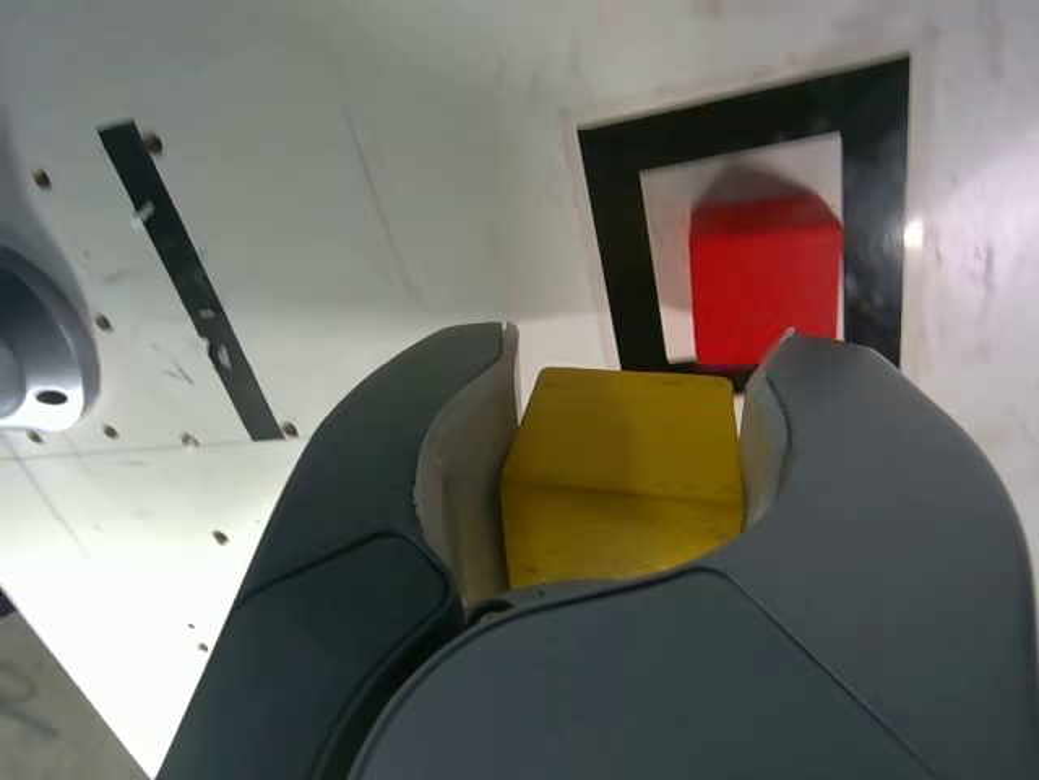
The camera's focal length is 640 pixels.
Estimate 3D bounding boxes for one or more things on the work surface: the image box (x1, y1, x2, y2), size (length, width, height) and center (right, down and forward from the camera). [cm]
- red cube: [690, 193, 843, 367]; [4.0, 4.0, 4.3]; [7.5, -3.6, 19.8] cm

